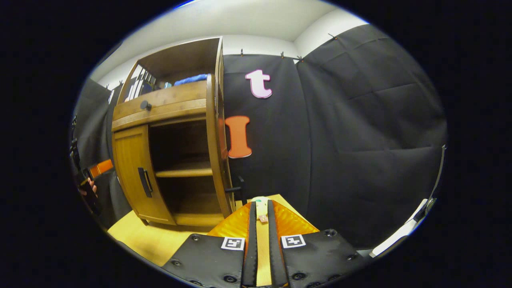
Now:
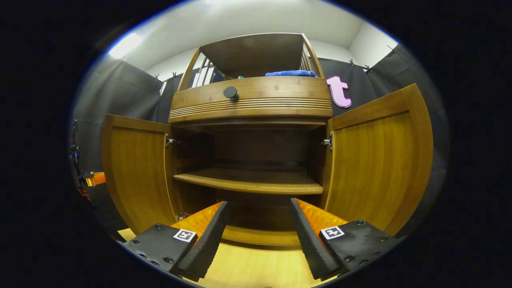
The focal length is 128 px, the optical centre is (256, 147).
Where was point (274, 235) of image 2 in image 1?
hidden
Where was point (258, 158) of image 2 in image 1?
[188, 157]
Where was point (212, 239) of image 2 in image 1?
on the gripper
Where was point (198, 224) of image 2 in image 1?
on the gripper
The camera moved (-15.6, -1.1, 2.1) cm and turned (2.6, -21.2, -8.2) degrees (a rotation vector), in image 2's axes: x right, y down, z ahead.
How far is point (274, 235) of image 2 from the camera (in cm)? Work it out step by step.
In image 1: hidden, so can't triangulate
Depth ≈ 46.9 cm
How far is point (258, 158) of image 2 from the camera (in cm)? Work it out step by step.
In image 1: (188, 157)
Lens distortion: too large to triangulate
Depth ≈ 80.0 cm
